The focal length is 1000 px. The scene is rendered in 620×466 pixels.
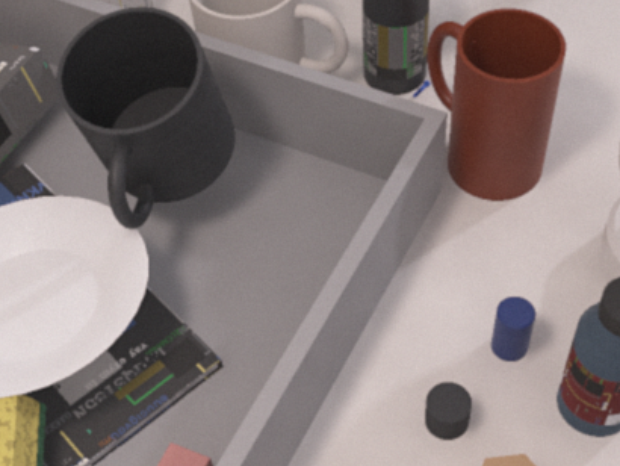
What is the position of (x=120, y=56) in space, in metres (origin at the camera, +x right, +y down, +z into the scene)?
(-0.117, -0.108, 0.628)

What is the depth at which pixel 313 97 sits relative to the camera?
0.665 metres

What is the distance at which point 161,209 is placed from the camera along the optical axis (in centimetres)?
69.0

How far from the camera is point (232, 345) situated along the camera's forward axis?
61.9cm

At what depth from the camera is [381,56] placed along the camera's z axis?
2.370 ft

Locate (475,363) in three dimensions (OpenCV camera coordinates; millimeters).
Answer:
(101, 80, 604)

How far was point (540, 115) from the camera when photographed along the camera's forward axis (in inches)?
24.59

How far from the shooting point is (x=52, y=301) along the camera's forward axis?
23.12 inches

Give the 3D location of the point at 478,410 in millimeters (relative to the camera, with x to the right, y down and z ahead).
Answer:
(100, 105, 585)

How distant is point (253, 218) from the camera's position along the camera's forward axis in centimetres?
68.0

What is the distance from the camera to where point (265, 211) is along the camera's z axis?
26.93 inches

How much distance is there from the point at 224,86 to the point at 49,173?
0.139 meters

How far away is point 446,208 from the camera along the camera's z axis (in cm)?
68.0
